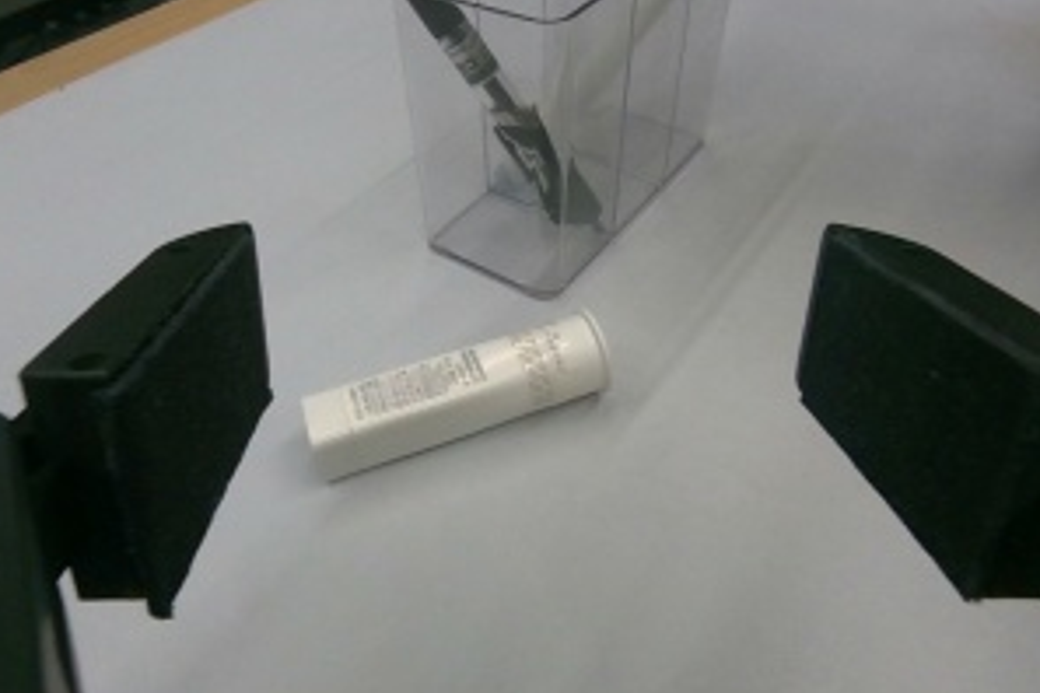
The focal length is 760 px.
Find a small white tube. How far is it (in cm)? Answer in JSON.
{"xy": [432, 400], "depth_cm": 21.4}
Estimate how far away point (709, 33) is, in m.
0.28
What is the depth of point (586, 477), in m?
0.22
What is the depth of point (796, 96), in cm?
36.0
